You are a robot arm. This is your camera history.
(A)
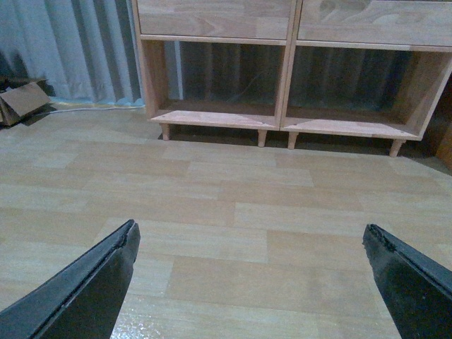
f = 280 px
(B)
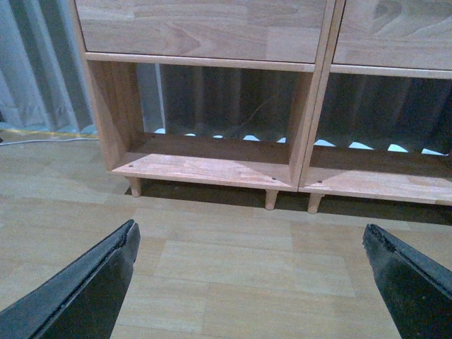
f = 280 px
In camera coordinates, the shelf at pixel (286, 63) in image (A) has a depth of 44.0 inches.
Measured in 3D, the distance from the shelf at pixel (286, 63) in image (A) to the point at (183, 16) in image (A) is 17.2 inches.
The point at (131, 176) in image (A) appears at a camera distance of 41.5 inches.
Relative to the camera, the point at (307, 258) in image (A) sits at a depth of 29.8 inches.
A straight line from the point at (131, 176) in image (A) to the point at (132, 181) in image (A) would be 1.3 inches long.
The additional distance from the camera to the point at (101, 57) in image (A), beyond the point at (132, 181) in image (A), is 23.0 inches.
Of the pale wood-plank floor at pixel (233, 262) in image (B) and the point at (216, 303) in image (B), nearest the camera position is the point at (216, 303) in image (B).
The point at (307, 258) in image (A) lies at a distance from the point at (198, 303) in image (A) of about 12.3 inches.
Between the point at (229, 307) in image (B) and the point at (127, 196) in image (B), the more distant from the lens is the point at (127, 196) in image (B).
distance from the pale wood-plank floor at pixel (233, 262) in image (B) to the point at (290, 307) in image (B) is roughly 7.0 inches
